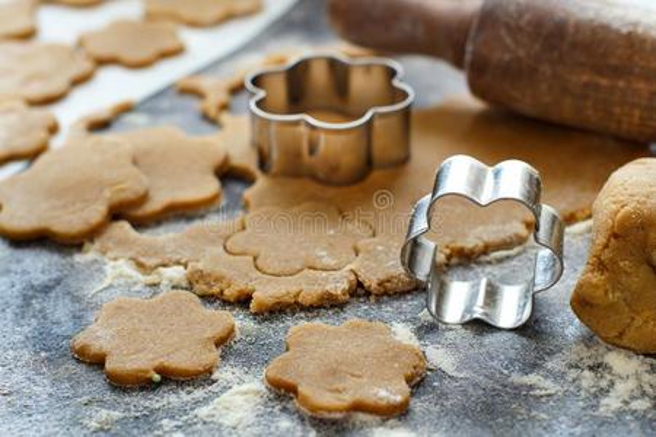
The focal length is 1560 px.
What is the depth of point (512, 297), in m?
0.59
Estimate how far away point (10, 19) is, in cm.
82.4
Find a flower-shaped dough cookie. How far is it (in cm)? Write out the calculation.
Location: (347, 369)
Edges: (268, 366), (424, 372)
Size in the image = sqrt((424 - 268)^2 + (372 - 366)^2) = 156 px
Physical size: about 5.5 cm
Distance from the camera = focal length * physical size / size in the image = 1560 * 5.5 / 156 = 55.0 cm
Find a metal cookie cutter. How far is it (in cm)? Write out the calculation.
Location: (484, 289)
Edges: (477, 318), (492, 168)
Size in the image = sqrt((492 - 477)^2 + (318 - 168)^2) = 151 px
Physical size: about 5.7 cm
Distance from the camera = focal length * physical size / size in the image = 1560 * 5.7 / 151 = 58.9 cm
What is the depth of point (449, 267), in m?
0.61
